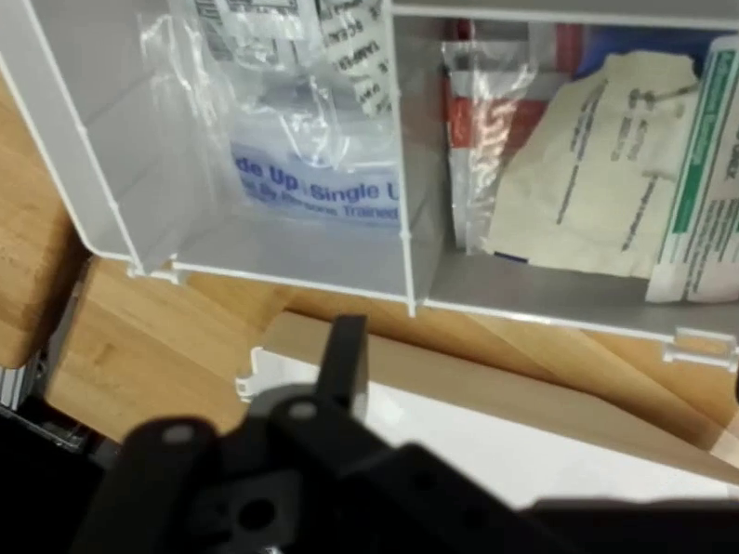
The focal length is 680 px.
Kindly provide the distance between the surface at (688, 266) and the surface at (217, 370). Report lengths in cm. 23.7 centimeters
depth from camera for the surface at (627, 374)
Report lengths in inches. 10.2 inches
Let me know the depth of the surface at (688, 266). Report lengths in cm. 18.4 centimeters
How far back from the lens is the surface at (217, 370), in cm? 34.8 centimeters
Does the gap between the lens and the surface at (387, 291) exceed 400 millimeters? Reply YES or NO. NO
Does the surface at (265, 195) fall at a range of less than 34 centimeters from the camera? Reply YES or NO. YES
